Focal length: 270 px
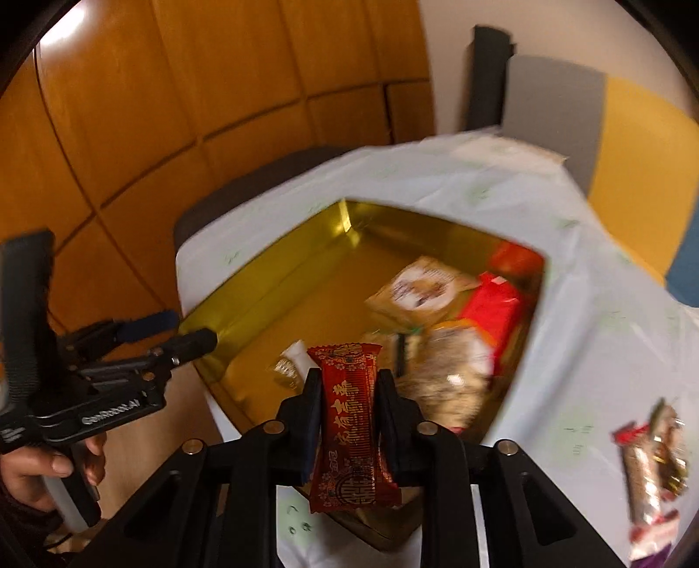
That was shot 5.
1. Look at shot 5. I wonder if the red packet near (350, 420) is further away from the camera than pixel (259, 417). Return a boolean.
False
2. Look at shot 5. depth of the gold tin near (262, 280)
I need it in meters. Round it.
0.31
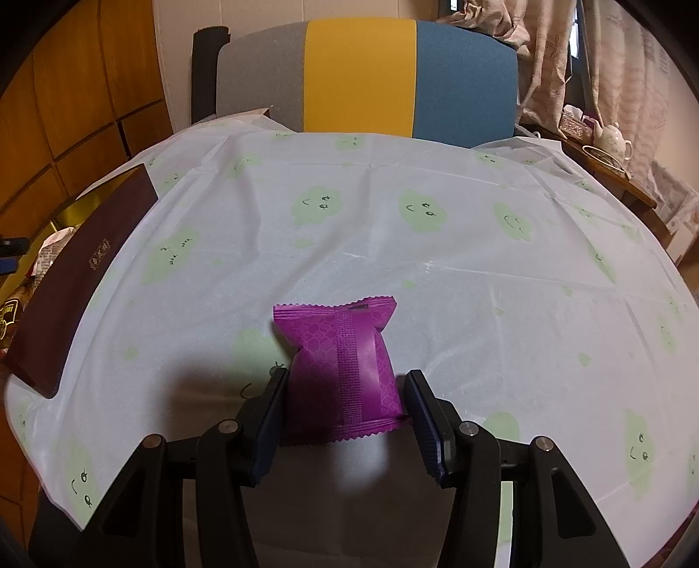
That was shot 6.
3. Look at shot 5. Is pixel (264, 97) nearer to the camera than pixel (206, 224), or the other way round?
pixel (206, 224)
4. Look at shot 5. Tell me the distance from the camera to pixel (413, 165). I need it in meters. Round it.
0.50
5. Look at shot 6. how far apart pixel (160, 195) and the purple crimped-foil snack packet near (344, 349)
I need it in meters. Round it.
0.33
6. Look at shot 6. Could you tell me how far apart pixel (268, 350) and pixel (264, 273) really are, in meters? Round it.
0.06
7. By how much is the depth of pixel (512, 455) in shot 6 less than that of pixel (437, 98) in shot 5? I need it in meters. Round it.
0.99
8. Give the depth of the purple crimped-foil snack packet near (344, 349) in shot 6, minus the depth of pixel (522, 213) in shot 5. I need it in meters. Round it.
-0.22
